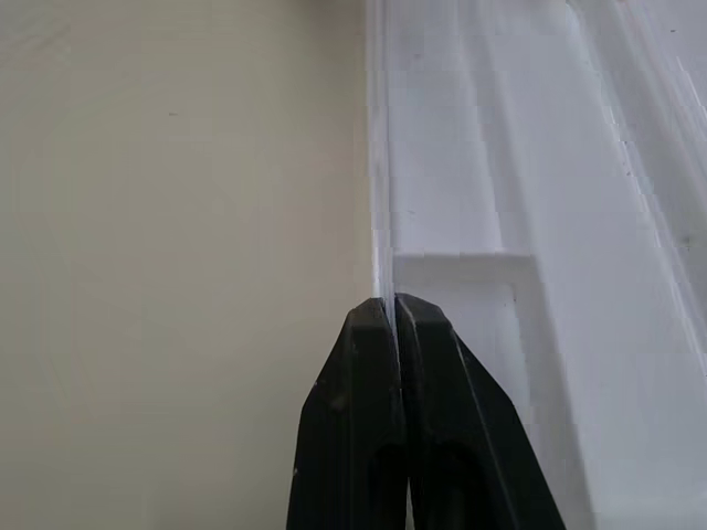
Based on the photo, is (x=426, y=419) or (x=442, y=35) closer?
(x=426, y=419)

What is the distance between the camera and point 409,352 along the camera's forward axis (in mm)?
74

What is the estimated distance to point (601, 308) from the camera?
11.0 cm

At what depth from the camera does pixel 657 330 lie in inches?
4.28

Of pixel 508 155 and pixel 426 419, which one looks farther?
pixel 508 155

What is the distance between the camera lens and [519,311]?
4.27 inches

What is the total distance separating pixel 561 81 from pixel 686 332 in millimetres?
84

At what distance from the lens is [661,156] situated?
126 mm

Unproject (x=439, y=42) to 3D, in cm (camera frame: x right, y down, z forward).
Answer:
(2.9, -7.3, 14.1)

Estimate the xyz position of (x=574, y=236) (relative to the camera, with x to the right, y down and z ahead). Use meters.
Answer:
(0.062, -0.008, 0.118)

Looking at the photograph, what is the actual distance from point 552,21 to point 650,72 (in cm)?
3.6

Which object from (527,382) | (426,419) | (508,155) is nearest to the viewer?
(426,419)

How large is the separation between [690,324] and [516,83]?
8.5 centimetres

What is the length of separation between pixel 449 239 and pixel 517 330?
0.094 feet

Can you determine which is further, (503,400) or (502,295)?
(502,295)

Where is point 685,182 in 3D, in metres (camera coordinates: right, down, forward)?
(0.095, -0.023, 0.121)

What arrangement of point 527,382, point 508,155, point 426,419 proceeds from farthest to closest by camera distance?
point 508,155
point 527,382
point 426,419

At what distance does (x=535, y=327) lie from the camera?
107 mm

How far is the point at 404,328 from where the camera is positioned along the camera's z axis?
0.258ft

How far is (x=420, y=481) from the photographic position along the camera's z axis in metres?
0.061

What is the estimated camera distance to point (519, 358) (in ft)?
0.341

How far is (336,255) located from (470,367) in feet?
0.167

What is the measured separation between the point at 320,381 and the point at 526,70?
12.4 cm
